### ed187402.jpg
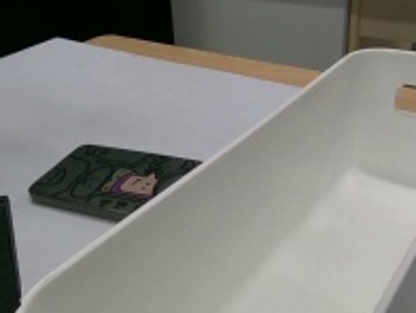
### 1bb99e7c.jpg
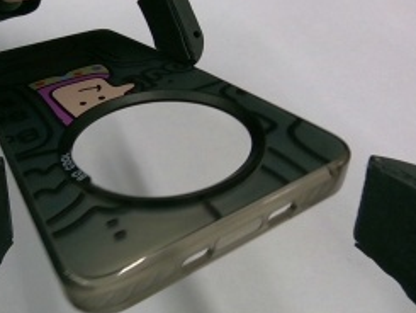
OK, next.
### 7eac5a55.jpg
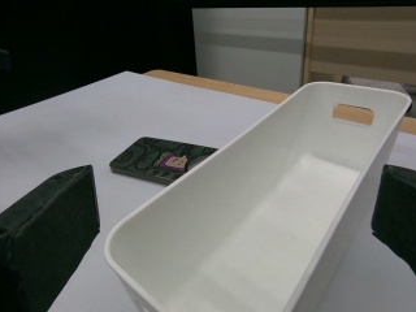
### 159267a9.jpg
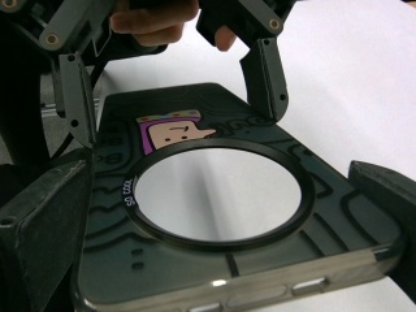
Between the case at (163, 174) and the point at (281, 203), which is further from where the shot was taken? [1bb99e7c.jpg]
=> The case at (163, 174)
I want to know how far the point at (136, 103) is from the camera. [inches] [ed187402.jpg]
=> 20.0 in
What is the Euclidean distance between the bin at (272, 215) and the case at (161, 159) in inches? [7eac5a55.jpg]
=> 6.3 in
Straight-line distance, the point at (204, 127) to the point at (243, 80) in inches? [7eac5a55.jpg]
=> 56.1 in
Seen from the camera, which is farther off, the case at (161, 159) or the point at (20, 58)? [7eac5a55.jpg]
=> The point at (20, 58)
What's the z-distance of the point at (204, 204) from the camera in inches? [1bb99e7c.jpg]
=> 2.7 in
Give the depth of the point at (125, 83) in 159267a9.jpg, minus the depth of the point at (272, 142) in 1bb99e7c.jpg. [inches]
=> 9.5 in
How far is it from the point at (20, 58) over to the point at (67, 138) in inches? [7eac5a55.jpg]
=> 32.7 in
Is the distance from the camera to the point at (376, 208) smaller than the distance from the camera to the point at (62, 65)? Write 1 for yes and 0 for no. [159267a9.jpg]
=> 1
